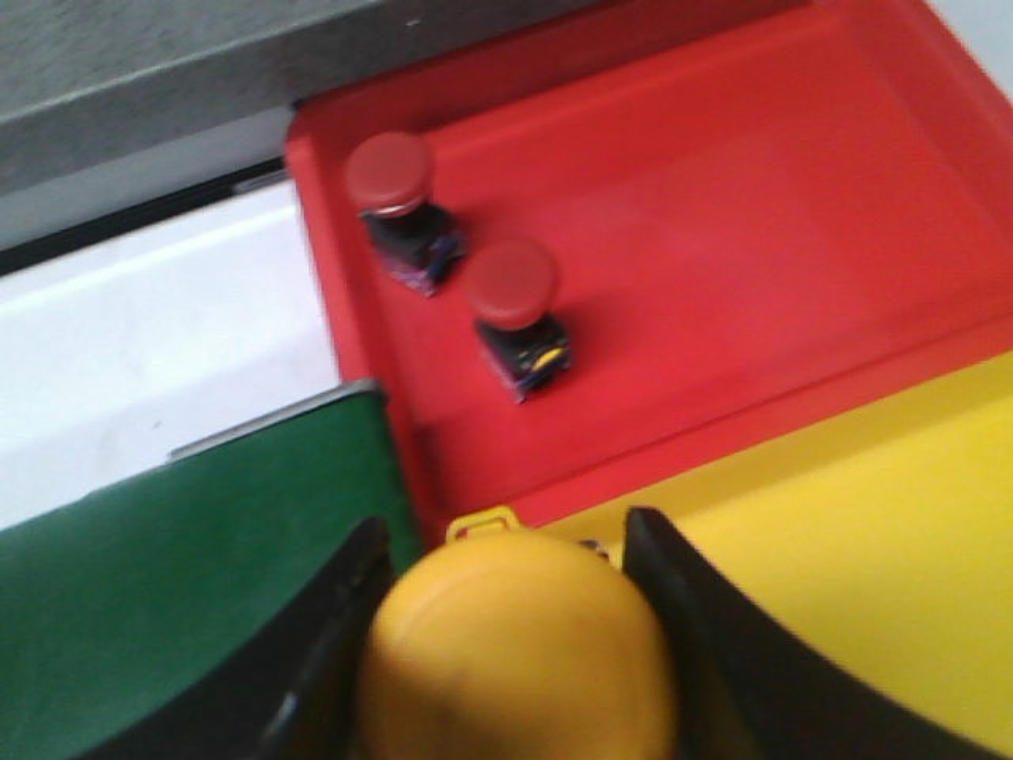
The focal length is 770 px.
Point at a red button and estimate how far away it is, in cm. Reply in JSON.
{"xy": [512, 277], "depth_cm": 29.3}
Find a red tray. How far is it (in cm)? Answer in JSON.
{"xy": [768, 198], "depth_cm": 38.5}
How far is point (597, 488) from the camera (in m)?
0.296
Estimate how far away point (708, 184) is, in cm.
39.3
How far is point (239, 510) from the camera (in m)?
0.275
